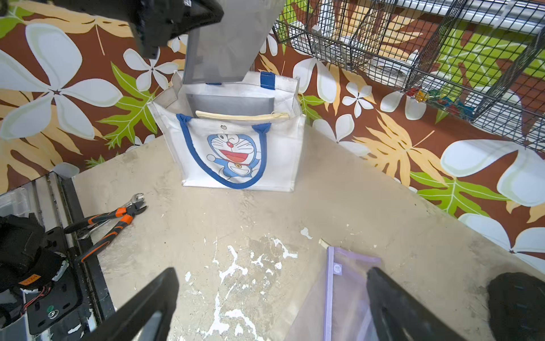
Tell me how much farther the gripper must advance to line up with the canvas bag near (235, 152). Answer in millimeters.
349 millimeters
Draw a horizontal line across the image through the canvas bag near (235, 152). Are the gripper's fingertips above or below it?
below
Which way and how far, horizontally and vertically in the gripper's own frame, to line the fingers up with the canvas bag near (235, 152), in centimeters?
8.6 centimeters to the left, 7.5 centimeters down
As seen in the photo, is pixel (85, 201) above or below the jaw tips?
above
